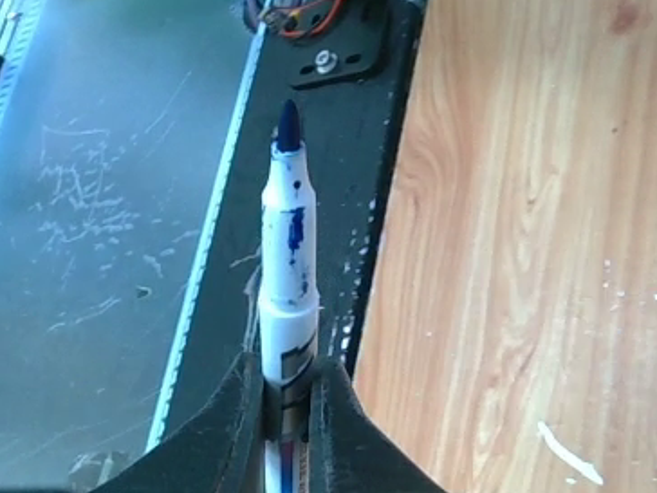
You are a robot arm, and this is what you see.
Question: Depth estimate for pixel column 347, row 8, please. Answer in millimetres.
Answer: 451 millimetres

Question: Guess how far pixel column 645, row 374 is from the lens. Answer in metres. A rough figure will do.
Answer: 0.28 metres

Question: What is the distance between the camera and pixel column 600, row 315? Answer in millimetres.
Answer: 295 millimetres

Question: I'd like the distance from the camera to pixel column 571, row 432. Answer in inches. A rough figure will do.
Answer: 11 inches

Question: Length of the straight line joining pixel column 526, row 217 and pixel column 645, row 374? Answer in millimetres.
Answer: 92 millimetres

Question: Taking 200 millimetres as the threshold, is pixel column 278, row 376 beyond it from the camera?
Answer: no

